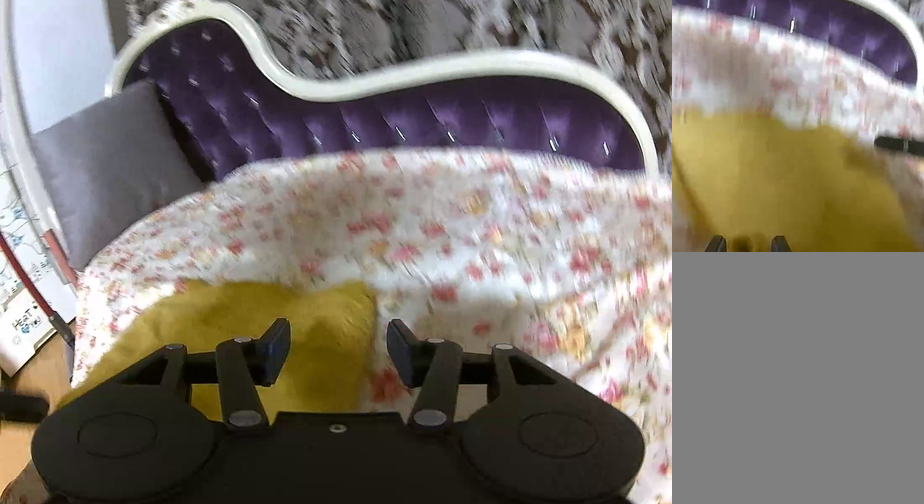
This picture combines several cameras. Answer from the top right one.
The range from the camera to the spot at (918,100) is 31.1 inches.
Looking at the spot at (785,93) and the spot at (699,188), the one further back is the spot at (785,93).
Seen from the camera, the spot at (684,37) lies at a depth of 19.9 inches.
